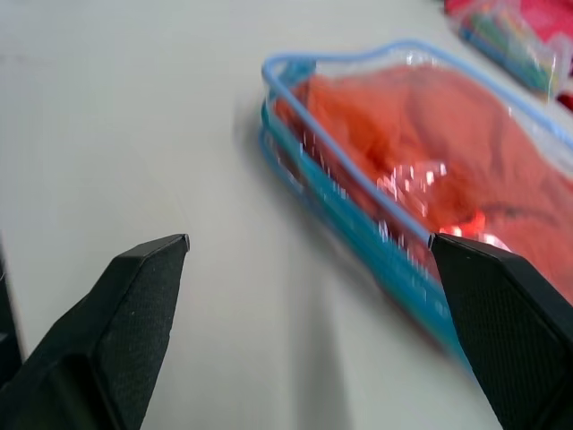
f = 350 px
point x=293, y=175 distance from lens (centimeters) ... 20.0
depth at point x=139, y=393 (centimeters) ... 6.8
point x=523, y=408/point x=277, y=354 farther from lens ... point x=277, y=354
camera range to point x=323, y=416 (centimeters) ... 12.8
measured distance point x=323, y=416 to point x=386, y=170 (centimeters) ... 11.1
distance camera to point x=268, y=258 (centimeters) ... 17.1
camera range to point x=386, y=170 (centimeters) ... 17.3
